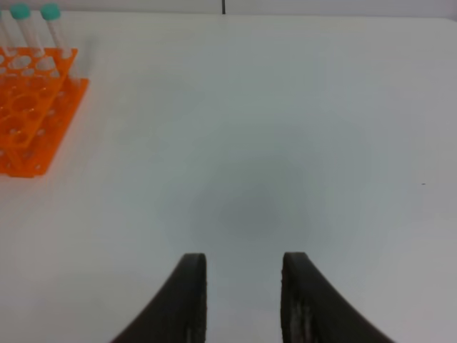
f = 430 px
Prompt: Report the horizontal and vertical correction that brings the gripper in line with the cap seen at (50, 11). Tell me briefly.
Response: Go 18.5 centimeters to the left and 5.8 centimeters up.

Prompt: Need the left-right offset of the test tube rack seen at (40, 99) wrt the fingertips. Tell me briefly.
Response: Best guess: 19.6 centimeters to the left.

Prompt: How far forward along the approach axis does the test tube rack seen at (40, 99) sit relative to the gripper's fingertips? Tell me briefly.
Response: The test tube rack seen at (40, 99) is 34.5 centimeters ahead.

Prompt: How much approach distance remains between the fingertips and the cap seen at (50, 11)? Tell me briefly.
Response: Still 37.9 centimeters.

